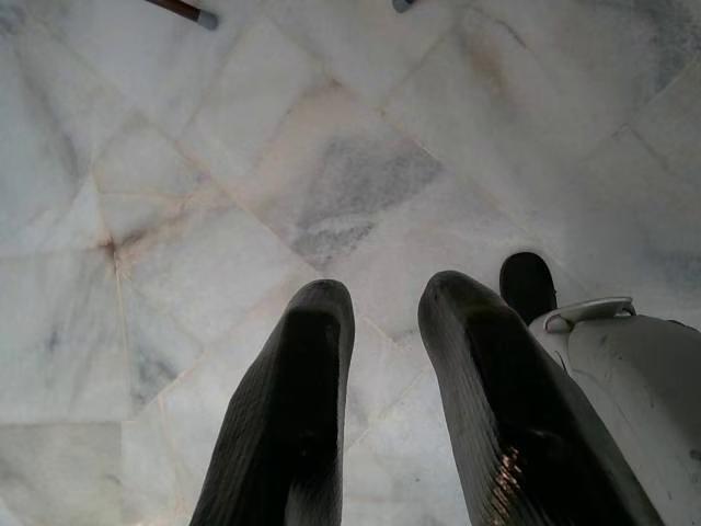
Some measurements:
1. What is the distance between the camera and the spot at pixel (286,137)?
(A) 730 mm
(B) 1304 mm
A
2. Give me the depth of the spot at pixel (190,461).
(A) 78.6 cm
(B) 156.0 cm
A
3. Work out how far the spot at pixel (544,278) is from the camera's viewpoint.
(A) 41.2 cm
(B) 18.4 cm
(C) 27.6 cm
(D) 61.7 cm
D
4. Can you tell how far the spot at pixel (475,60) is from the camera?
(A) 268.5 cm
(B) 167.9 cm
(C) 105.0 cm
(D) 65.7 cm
D
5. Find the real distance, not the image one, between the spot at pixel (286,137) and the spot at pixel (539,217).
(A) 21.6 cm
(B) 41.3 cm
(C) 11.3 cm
B
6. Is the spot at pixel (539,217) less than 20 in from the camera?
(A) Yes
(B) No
B
